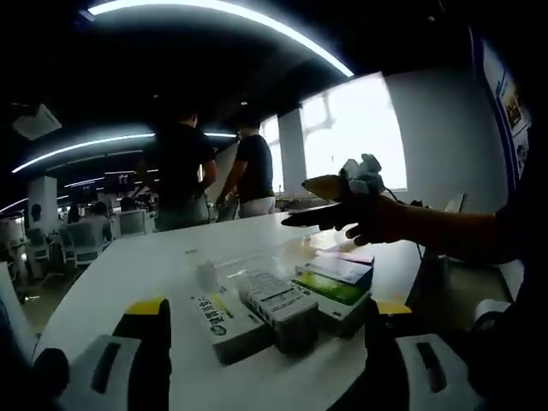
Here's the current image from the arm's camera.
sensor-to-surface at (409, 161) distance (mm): 1592
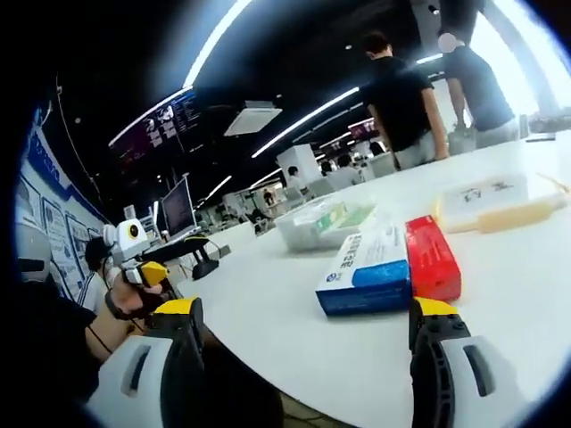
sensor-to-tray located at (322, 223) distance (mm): 336
